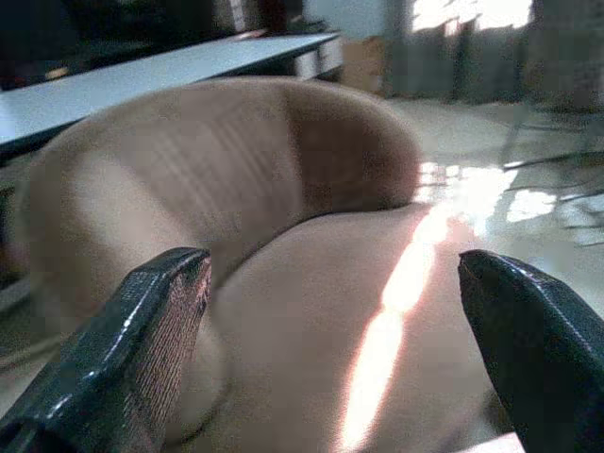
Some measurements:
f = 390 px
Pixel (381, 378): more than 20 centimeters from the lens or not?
yep
